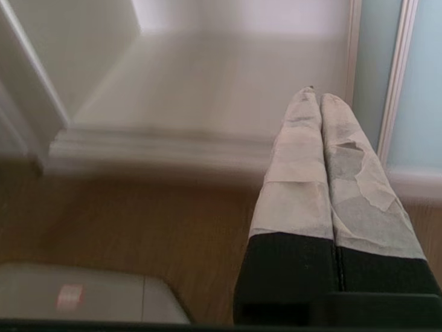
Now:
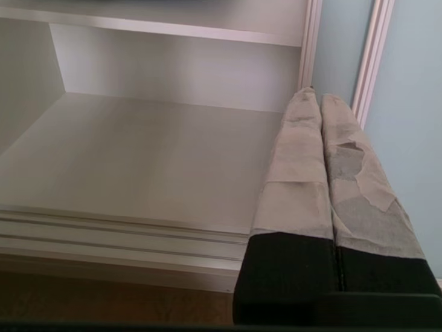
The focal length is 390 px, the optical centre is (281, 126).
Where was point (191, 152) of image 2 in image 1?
[255, 73]
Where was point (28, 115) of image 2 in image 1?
[114, 50]
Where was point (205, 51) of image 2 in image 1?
out of view
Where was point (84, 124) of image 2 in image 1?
[161, 56]
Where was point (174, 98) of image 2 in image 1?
[235, 27]
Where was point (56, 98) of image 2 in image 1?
[134, 35]
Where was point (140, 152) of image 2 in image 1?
[211, 76]
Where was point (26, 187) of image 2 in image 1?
[122, 109]
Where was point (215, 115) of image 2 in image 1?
[274, 40]
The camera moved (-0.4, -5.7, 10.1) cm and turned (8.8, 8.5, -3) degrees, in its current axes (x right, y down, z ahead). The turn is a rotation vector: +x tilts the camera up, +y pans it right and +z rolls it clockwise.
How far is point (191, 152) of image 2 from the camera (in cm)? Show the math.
In image 1: (255, 73)
Lens distortion: small
With the camera's turn undone = (255, 73) rotated by (-8.8, -8.5, 3) degrees = (198, 130)
Shift in y = 130 - 152 = -22 px
Pixels from centre = 130 - 126 = 4 px
Depth = (focal length * move down - pixels from centre * move ahead) / shift = (390 * (-5.7) - 4 * 10.1) / (-22) = (-2223 - 40.4) / (-22) = -2263.4 / (-22) = 102.9 cm
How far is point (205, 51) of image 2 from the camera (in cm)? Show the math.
In image 1: out of view, so can't triangulate
Depth: about 111.3 cm
